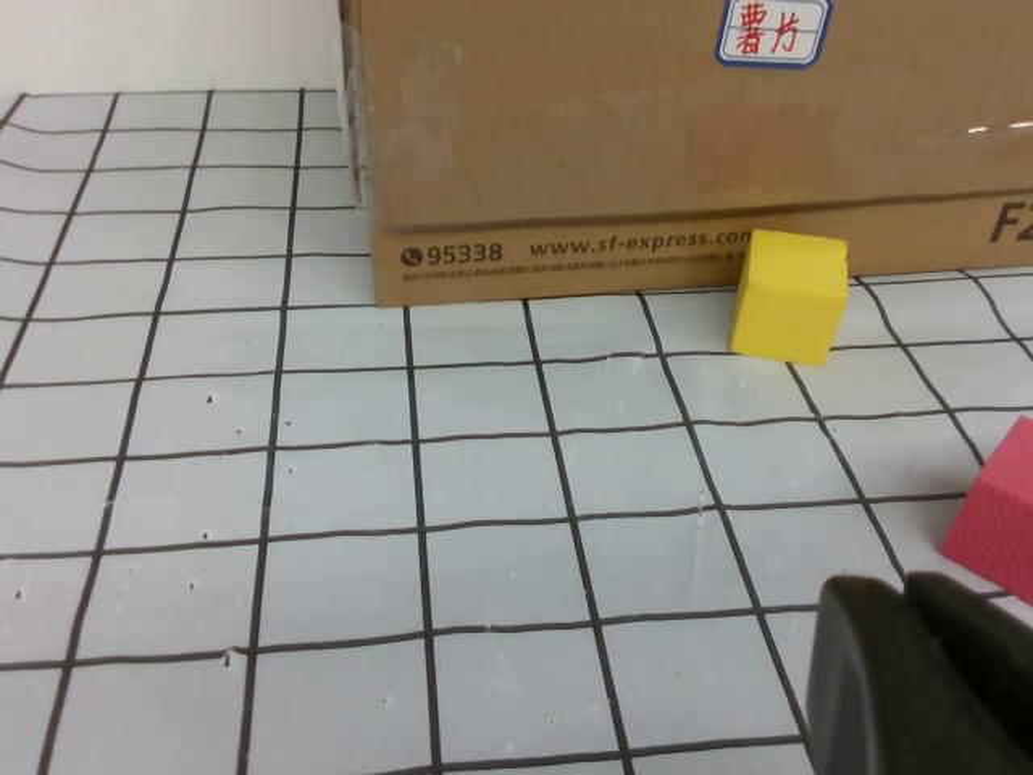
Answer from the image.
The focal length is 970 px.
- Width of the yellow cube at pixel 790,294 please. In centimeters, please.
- 3.8 centimeters
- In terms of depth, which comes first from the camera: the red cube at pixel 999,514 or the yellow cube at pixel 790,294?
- the red cube
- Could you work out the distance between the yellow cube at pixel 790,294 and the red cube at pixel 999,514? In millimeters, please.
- 108 millimeters
